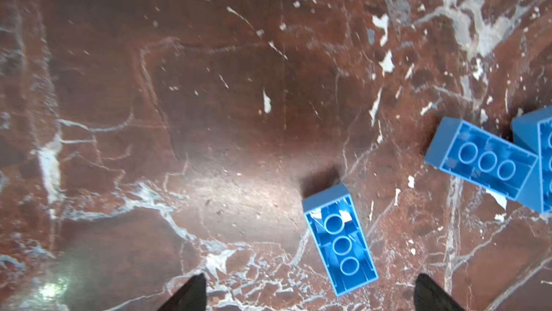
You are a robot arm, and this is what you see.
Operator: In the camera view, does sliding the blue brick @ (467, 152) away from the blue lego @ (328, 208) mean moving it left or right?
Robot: right
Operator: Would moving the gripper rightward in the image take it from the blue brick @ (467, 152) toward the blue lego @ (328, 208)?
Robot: no
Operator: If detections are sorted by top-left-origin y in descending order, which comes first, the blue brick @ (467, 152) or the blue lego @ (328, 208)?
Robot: the blue lego
